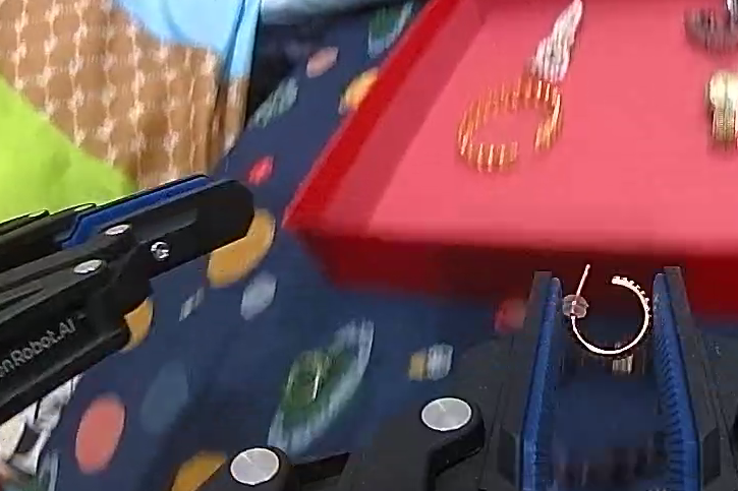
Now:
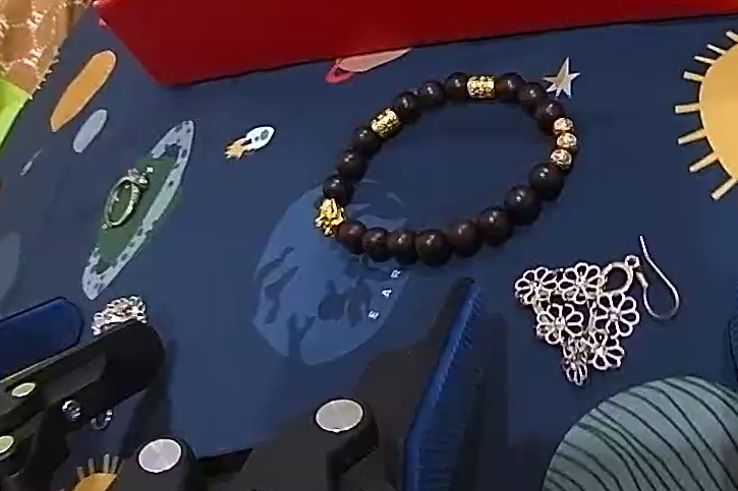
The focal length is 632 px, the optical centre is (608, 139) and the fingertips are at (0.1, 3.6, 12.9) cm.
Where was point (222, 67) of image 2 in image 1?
[395, 287]
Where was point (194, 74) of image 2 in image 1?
[367, 286]
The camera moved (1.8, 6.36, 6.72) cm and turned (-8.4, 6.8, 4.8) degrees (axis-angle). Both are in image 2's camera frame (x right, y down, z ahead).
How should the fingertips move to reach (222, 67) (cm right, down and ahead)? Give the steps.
Match in image 1: (395, 287)
Lens distortion: too large to triangulate
Depth ≈ 20.1 cm
Right of the camera ≈ -14.3 cm
Down from the camera ≈ -2.7 cm
Offset = (right, down, depth) - fingertips = (-14.3, -2.7, 20.1) - (0.1, 3.6, 12.9) = (-14.4, -6.3, 7.2) cm
Would closing now pinch that exact spot? no
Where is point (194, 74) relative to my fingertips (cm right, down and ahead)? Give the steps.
Match in image 1: (367, 286)
Lens distortion: too large to triangulate
Depth ≈ 20.5 cm
Right of the camera ≈ -16.0 cm
Down from the camera ≈ -2.5 cm
Offset = (right, down, depth) - fingertips = (-16.0, -2.5, 20.5) - (0.1, 3.6, 12.9) = (-16.1, -6.1, 7.6) cm
Would closing now pinch that exact spot? no
